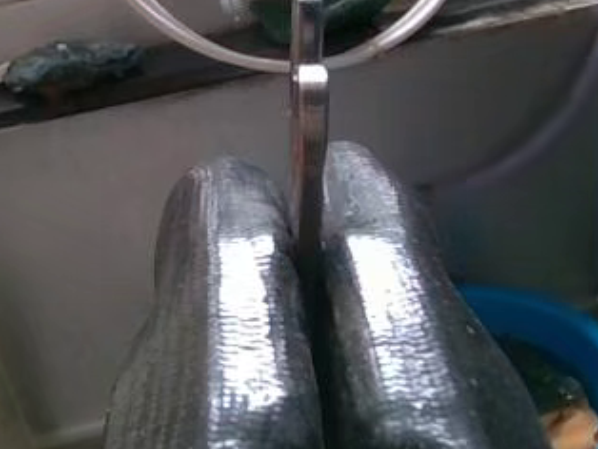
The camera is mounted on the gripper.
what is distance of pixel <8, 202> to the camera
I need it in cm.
40.5
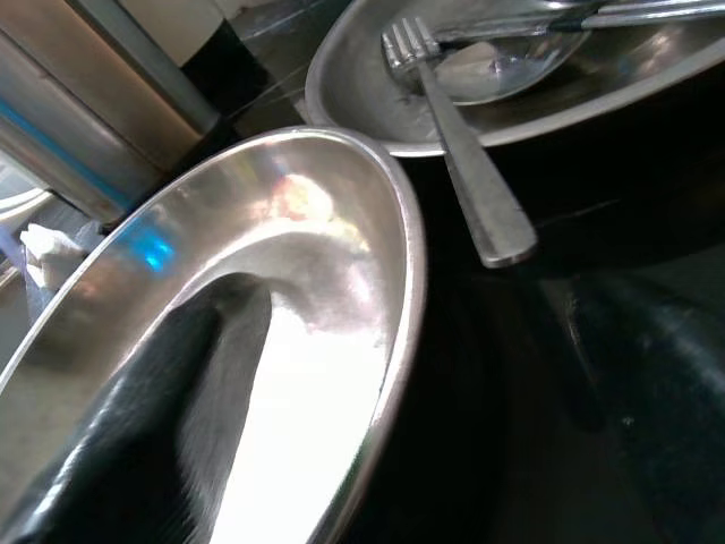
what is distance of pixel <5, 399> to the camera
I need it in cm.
17.3
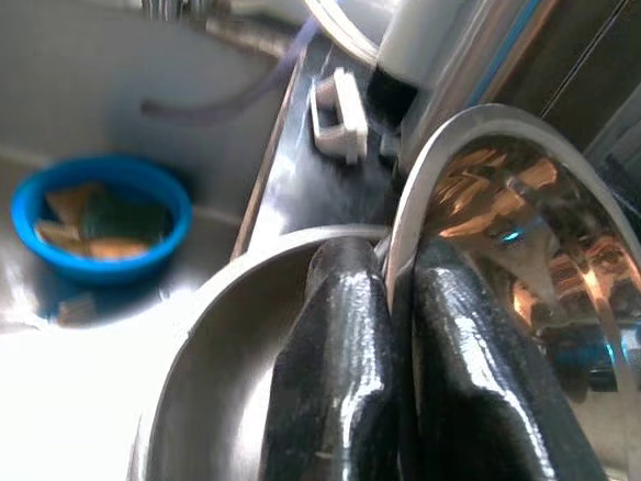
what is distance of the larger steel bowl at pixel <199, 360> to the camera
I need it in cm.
12.5
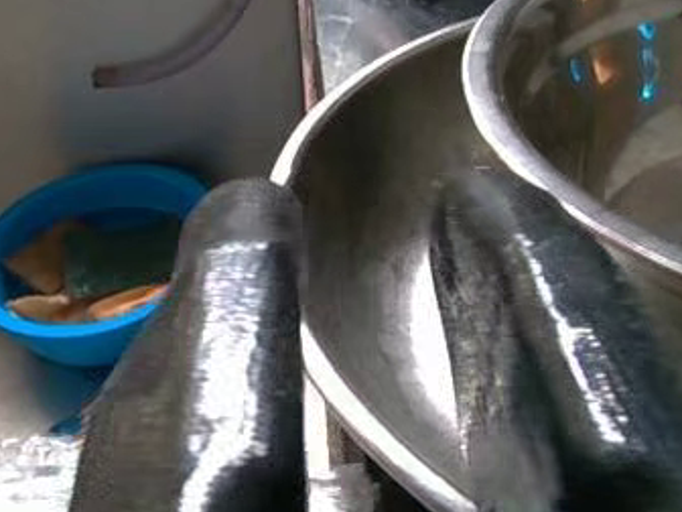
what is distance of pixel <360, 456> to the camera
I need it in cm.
13.4
